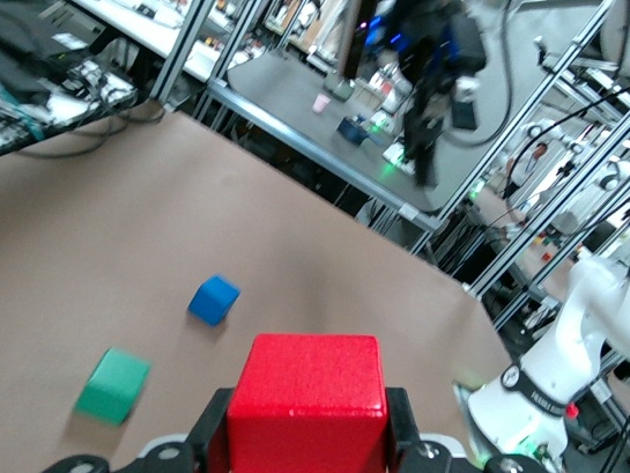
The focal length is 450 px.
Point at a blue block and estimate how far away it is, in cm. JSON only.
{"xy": [214, 297], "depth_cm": 65.8}
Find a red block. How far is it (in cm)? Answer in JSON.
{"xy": [306, 419], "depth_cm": 12.9}
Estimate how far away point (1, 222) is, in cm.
58.7
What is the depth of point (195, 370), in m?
0.58
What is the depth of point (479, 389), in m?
1.01
